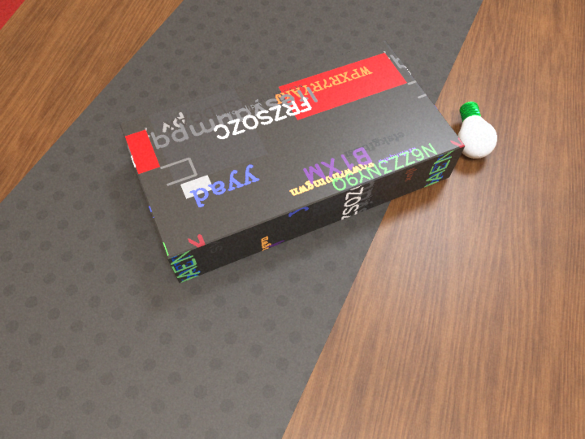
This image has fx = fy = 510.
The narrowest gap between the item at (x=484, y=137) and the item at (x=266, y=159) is 0.6 inches.
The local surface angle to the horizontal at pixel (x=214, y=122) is 0 degrees.
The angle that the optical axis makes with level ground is 61 degrees.
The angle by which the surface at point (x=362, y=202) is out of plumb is 0 degrees.
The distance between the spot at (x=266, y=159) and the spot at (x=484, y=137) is 6.1 inches.
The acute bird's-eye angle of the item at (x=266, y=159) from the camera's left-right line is 24 degrees.
